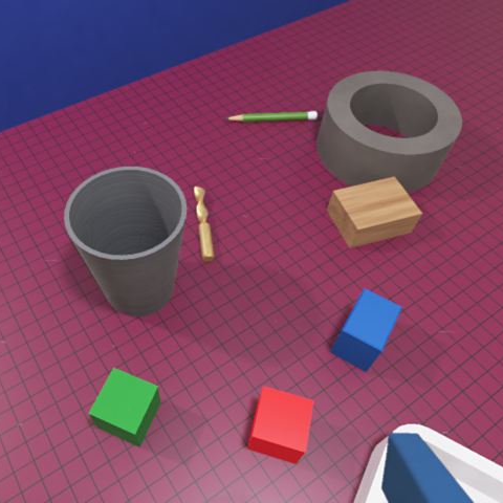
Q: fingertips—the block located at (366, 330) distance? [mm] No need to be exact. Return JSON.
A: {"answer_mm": 228}
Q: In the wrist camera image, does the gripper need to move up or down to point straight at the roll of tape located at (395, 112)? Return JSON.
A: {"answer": "up"}
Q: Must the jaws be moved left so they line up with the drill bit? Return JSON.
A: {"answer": false}
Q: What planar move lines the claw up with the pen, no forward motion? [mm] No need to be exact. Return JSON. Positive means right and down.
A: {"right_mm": 82, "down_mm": -82}
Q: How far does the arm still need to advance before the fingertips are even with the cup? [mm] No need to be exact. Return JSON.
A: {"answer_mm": 249}
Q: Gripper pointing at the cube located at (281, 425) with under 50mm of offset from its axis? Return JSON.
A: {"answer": false}
